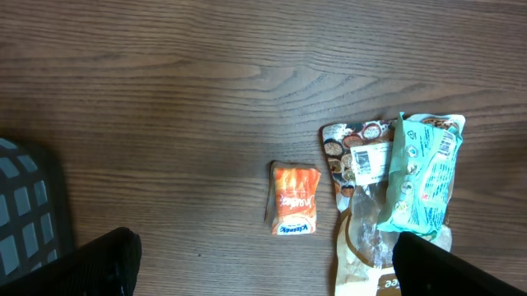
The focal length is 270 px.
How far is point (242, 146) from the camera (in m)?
0.295
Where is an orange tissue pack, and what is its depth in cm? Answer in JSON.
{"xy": [295, 198], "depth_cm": 27.4}
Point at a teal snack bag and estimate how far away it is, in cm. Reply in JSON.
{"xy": [422, 178], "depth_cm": 25.8}
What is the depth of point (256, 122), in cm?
29.3
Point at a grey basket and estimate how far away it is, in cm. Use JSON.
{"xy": [25, 205], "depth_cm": 21.5}
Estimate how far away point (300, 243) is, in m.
0.316
